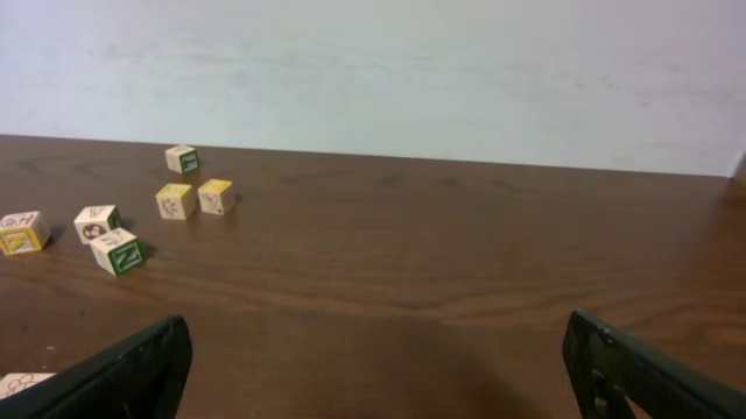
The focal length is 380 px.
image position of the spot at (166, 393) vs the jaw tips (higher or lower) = lower
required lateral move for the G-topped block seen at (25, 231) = left
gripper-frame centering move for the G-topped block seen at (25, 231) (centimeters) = left: 33.8; down: 10.1
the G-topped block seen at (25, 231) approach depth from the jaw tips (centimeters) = 24.9
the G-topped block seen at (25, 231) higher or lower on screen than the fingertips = higher
